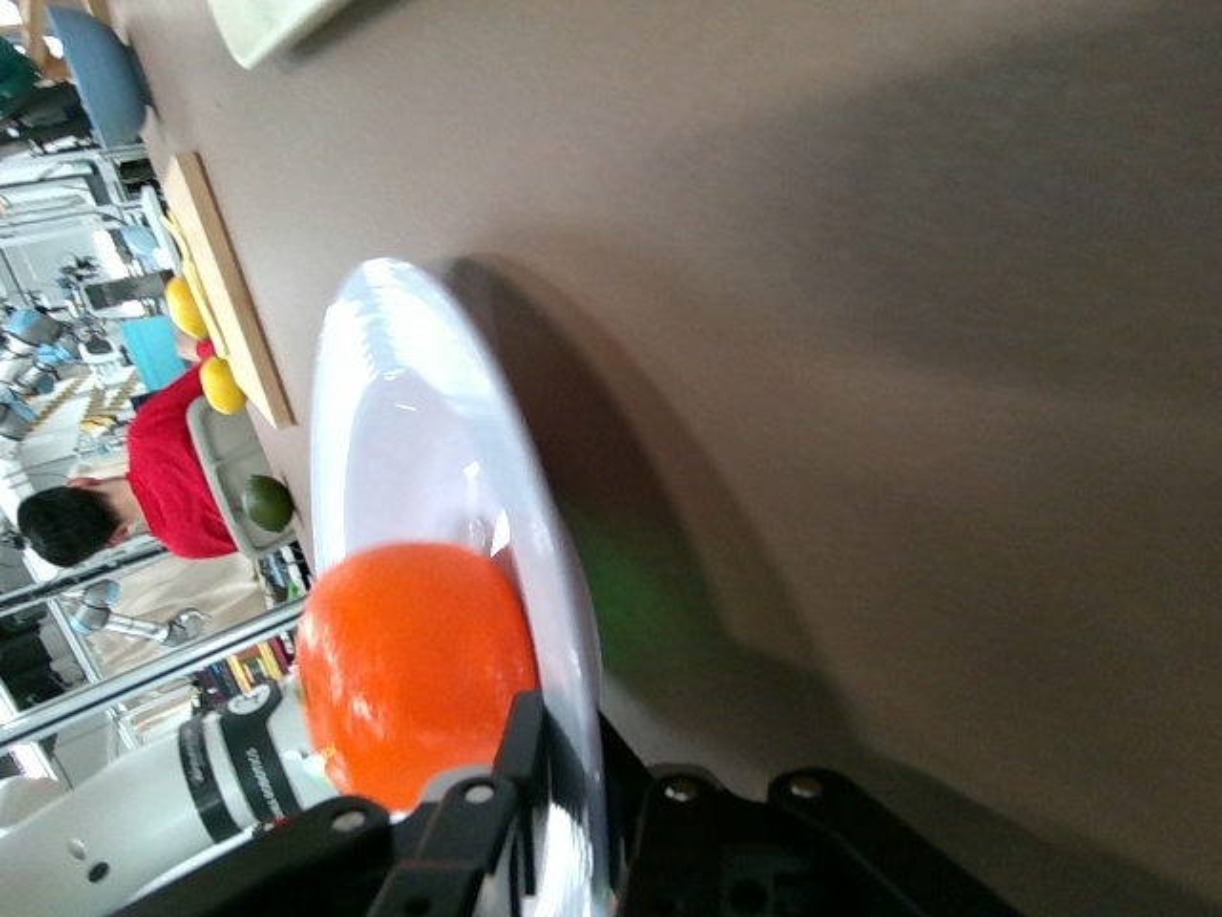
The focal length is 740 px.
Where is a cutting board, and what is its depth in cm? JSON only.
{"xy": [231, 316], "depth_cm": 67.3}
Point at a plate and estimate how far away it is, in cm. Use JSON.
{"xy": [422, 457], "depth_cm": 23.6}
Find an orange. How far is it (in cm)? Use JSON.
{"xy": [413, 639], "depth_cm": 16.6}
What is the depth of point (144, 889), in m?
0.596
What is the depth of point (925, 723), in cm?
11.0
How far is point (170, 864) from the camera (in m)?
0.613
